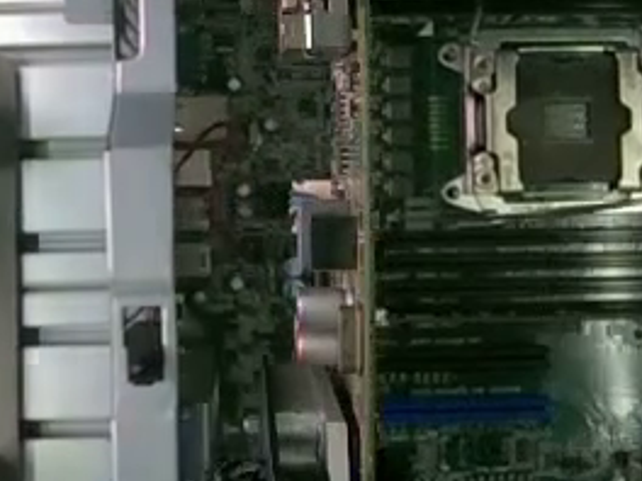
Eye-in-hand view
Operator: Give a pixel on a socket, and its distance along the optical axis in cm. (Use "unknown" if it's out of view.)
Robot: column 565, row 112, 39.4 cm
Operator: Depth of the motherboard at column 589, row 331 from the viewer in cm? Tell me briefly. (Use "unknown" if it's out of view.)
Robot: Maybe 40.0 cm.
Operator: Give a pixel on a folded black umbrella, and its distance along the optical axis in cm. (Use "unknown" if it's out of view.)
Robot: unknown
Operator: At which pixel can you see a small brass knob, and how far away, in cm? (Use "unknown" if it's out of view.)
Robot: unknown
Operator: Determine whether the surface at column 32, row 360 is located at a distance greater than 24 cm from the camera. Answer yes or no.
Robot: yes
